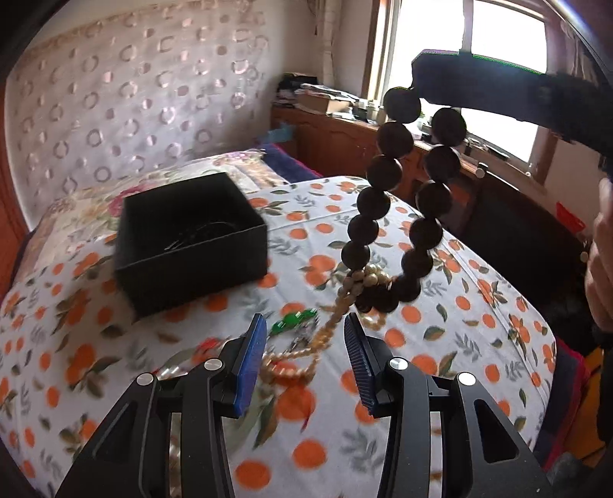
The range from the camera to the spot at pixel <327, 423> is 5 in.
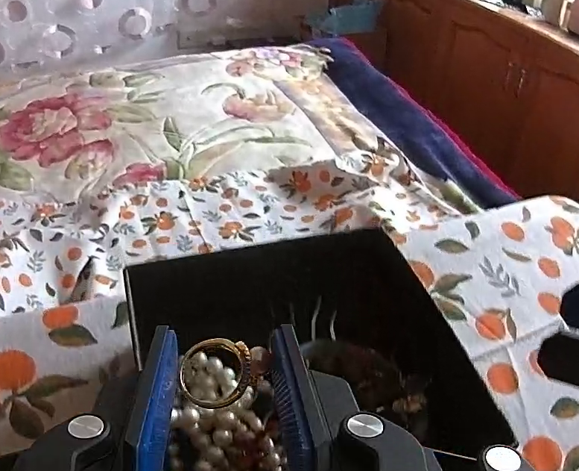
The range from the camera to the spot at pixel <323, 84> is 47 in.
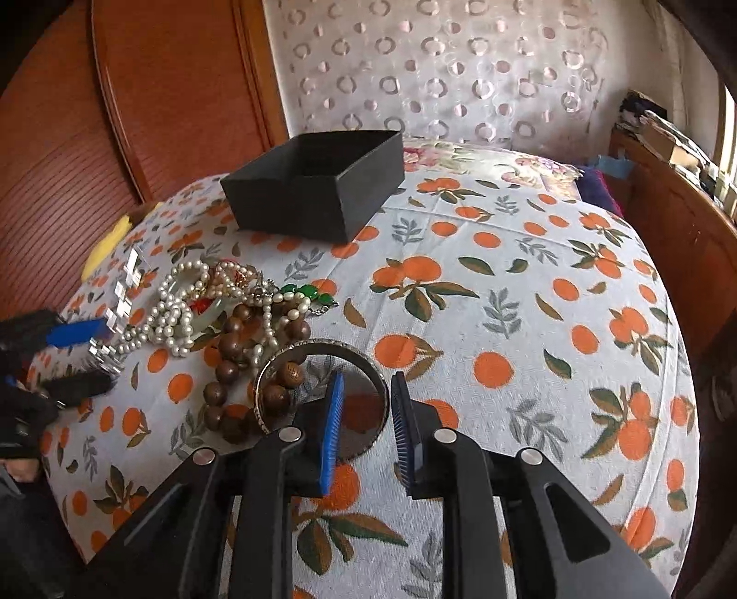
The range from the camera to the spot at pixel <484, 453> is 3 in.
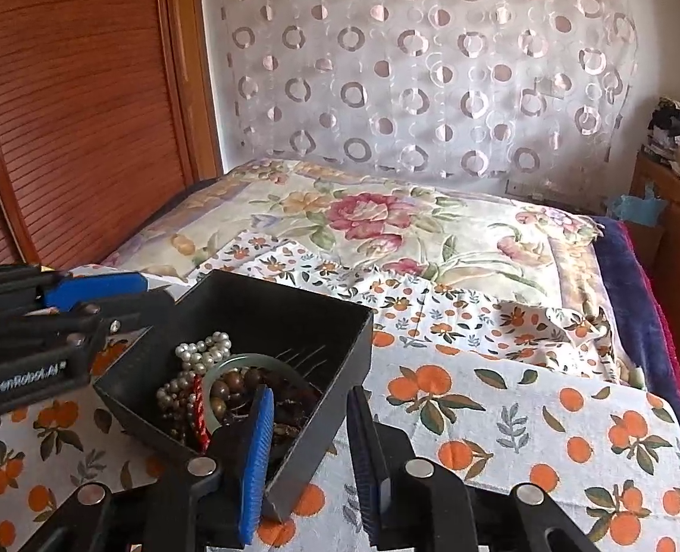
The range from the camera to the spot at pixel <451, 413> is 9 in.
